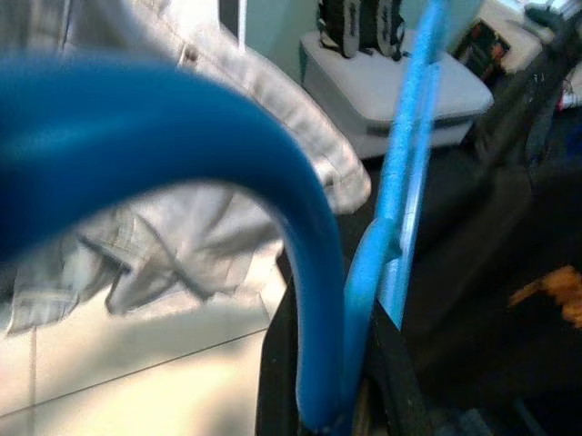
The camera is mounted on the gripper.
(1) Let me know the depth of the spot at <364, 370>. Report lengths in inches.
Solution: 2.9 inches
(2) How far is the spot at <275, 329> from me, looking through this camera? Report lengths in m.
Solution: 0.080 meters
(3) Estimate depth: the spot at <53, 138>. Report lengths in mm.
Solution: 44 millimeters
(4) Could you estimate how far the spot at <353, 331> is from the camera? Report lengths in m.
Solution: 0.074 meters
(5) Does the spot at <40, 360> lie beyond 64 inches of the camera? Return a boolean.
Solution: false
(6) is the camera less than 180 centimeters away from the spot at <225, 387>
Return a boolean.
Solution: true
